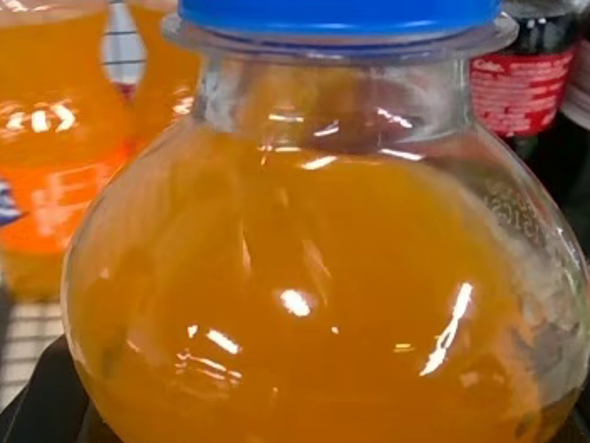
Prompt: What's the distance from my viewpoint to the spot at 170,354? Report lengths in inches. Leave out the unit.
Response: 2.4

Prompt: How far does the spot at 507,390 lie from the point of view of this shot? Report lengths in inches. Leave out the unit.
Response: 2.5

Prompt: Compare the spot at 572,130 with the spot at 15,88: which one is closer to the camera?
Response: spot at 15,88

Prompt: I'd like the distance from the camera to the spot at 54,104. Report lengths in inches. Leave out the unit.
Response: 9.5

Prompt: From where this photo was taken, how far away is the spot at 403,359? Report lengths in inches. Leave out the unit.
Response: 2.4

Prompt: What's the depth to the spot at 89,156? Report lengths in inches. Leave out the unit.
Response: 9.8

Prompt: dist the spot at 15,88 to the spot at 403,359? Report lengths in inches. Leave out the unit.
Response: 8.5

